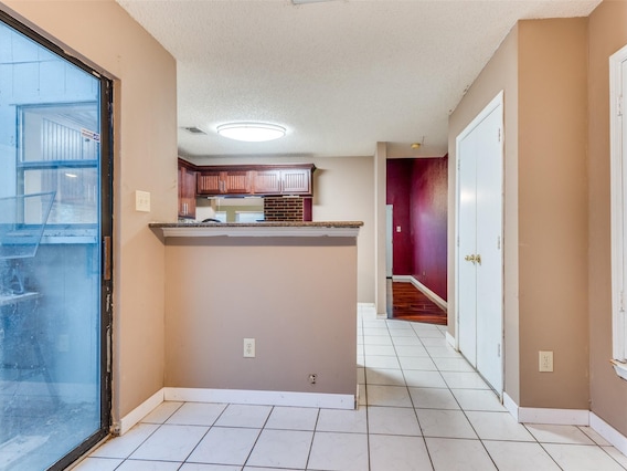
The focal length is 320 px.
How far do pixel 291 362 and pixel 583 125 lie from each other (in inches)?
88.0

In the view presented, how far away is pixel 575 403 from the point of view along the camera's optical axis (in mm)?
1807

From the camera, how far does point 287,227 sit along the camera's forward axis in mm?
1997

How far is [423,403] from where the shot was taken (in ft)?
6.85

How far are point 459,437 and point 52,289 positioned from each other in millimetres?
2208

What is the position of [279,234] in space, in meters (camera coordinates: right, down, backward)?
(-0.21, 0.00, -2.05)

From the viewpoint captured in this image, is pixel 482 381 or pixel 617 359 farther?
pixel 482 381

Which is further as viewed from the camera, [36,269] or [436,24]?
[436,24]

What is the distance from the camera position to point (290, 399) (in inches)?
81.0

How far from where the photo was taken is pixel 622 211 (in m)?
1.57

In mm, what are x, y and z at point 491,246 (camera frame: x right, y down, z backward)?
(1255, 74, -2219)

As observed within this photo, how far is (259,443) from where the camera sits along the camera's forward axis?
5.53 feet

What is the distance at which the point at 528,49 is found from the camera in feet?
6.06

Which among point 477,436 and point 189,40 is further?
point 189,40

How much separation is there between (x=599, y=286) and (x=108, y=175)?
274cm

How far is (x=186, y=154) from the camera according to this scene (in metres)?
5.21

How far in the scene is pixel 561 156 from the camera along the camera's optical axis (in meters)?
1.82

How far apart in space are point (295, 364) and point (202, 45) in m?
2.19

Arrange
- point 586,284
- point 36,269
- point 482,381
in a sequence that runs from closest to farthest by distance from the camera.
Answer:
point 36,269
point 586,284
point 482,381

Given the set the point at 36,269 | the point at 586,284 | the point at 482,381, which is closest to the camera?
the point at 36,269

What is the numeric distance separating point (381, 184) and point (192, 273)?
10.0ft

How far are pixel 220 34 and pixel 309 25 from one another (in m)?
0.58

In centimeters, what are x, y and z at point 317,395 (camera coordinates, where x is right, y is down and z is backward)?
(3, 102, -204)
